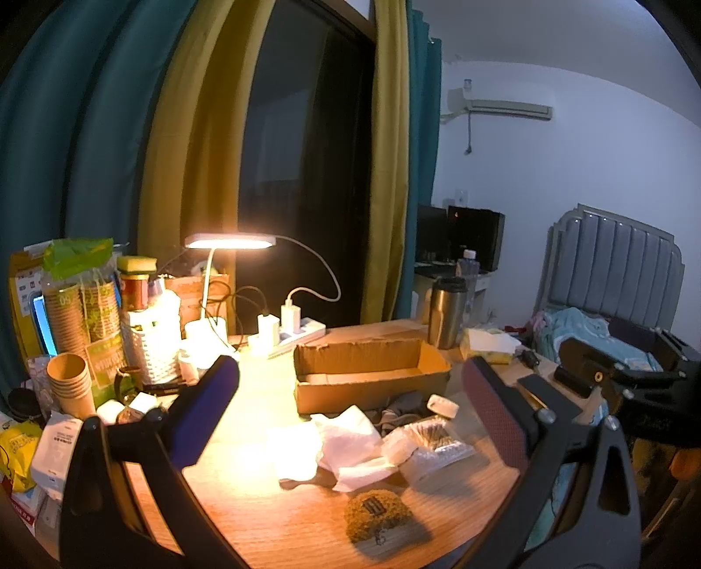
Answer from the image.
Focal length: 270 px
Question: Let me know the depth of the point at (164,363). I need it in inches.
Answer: The point at (164,363) sits about 14.9 in away.

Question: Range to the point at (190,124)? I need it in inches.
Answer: Roughly 18.0 in from the viewpoint.

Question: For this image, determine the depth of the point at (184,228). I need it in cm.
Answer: Roughly 59.5 cm from the viewpoint.

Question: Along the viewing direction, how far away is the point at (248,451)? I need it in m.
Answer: Roughly 0.293 m.

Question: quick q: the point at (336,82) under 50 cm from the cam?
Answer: No

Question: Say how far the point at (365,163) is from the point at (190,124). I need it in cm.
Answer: About 85.7 cm, straight-line.

